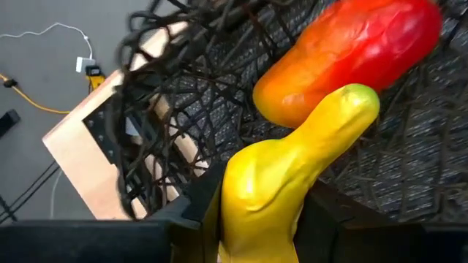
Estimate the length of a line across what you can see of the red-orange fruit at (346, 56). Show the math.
True span ≈ 6.1 cm
Edge pixels: (316, 19), (372, 87)
Apparent span = sqrt((372 - 316)^2 + (87 - 19)^2) = 88 px
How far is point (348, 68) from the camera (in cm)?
15.1
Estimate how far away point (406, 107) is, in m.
0.19
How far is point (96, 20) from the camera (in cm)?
117.8
